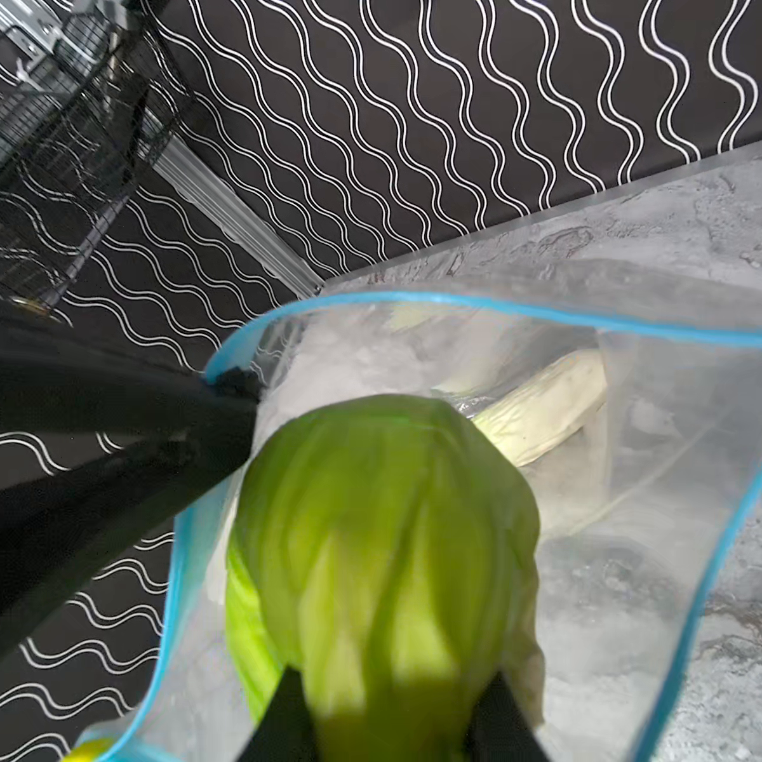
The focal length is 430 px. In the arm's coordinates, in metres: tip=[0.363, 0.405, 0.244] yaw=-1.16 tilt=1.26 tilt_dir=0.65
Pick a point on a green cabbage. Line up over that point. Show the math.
Green cabbage: pixel (382, 573)
Going straight down, the gripper lands at: (383, 612)
Gap right in the image ≈ 0.021 m
Gap up in the image ≈ -0.002 m
Image right, in the arm's axes = (cos(yaw), sin(yaw)) = (cos(-1.16), sin(-1.16)) = (0.399, -0.917)
Image up, in the arm's axes = (-sin(yaw), cos(yaw)) = (0.917, 0.399)
Move = gap right × image right + gap up × image up = 0.021 × (0.399, -0.917) + (-0.002) × (0.917, 0.399) = (0.007, -0.020) m
New position = tip + move = (0.363, 0.405) + (0.007, -0.020) = (0.370, 0.385) m
Distance to move = √(0.007² + (-0.020)²) = 0.021 m
Lined up to begin with (within 0.02 m)? 0.021 ≥ 0.02, so no
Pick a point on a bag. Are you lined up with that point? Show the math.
Bag: pixel (653, 451)
Going straight down, the gripper lands at: (383, 612)
Gap right in the image ≈ 0.059 m
Gap up in the image ≈ 0.125 m
Image right, in the arm's axes = (cos(yaw), sin(yaw)) = (cos(-1.16), sin(-1.16)) = (0.399, -0.917)
Image up, in the arm's axes = (-sin(yaw), cos(yaw)) = (0.917, 0.399)
Move = gap right × image right + gap up × image up = 0.059 × (0.399, -0.917) + 0.125 × (0.917, 0.399) = (0.138, -0.004) m
New position = tip + move = (0.363, 0.405) + (0.138, -0.004) = (0.501, 0.401) m
Distance to move = √(0.138² + (-0.004)²) = 0.138 m
Lined up (within 0.02 m)? 0.138 ≥ 0.02, so no
